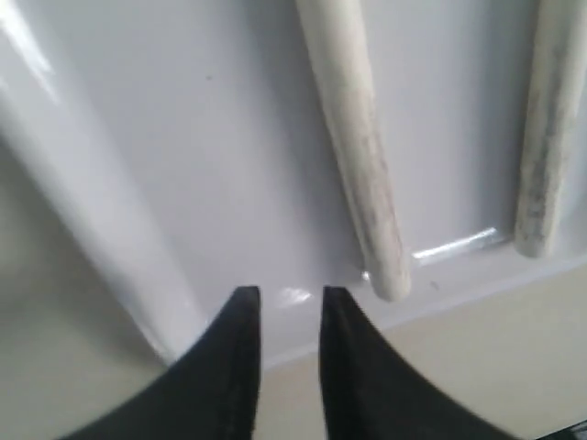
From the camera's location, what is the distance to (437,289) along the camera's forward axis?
194 mm

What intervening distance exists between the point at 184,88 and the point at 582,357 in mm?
274

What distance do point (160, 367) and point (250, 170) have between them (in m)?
0.09

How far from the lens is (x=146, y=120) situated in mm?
121

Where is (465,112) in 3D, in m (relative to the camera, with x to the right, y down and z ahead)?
(0.056, -0.028, 0.146)

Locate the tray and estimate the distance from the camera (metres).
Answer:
(193, 137), 0.128 metres

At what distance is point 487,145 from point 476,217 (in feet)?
0.11

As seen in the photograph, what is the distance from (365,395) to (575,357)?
252 mm

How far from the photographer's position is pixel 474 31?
130 mm

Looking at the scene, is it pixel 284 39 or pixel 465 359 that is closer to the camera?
pixel 284 39

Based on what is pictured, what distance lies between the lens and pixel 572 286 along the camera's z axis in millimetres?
220

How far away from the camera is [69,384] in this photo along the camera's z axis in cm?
17.2

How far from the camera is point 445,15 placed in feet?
0.41

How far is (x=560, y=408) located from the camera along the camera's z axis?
0.30m

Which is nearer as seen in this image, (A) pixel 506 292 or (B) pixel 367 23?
(B) pixel 367 23

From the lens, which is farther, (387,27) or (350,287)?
(350,287)

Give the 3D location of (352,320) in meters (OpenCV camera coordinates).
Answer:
(0.013, 0.025, 0.094)

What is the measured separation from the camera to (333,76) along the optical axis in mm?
126
